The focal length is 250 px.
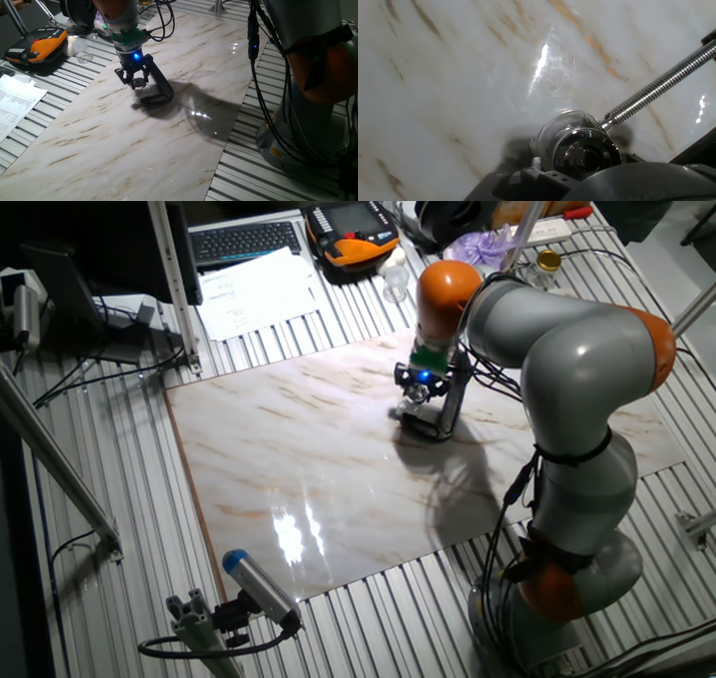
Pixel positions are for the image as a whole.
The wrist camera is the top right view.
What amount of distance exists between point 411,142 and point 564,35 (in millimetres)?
205

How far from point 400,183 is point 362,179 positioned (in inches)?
1.64

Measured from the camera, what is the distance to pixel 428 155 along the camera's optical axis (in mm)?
278

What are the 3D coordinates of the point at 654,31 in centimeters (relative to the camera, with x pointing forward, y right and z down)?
(28.3, 12.7, -7.9)

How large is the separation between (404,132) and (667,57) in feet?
0.992

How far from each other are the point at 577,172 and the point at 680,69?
0.542 feet

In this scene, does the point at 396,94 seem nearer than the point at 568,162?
No

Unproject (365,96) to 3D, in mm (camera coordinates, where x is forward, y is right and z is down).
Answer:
(277, -192, -6)

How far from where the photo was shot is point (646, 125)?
28.3cm

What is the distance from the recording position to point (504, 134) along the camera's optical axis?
28.0 cm

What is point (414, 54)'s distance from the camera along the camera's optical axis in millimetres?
278

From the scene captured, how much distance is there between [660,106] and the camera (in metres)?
0.283

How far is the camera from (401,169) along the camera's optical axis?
0.277 metres

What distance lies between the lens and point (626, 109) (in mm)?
264

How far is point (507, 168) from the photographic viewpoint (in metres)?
0.280

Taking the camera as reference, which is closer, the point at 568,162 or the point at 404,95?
the point at 568,162

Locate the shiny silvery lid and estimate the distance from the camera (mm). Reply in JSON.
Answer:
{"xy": [585, 153], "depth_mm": 190}

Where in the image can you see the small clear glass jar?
[548, 134]

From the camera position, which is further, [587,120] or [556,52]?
[556,52]
